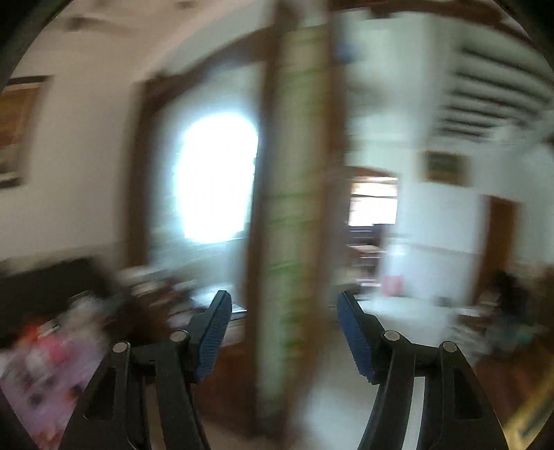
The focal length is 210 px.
Give the pixel coordinates of a wooden pillar. Answer "unknown" if you can't see it.

<291, 207>

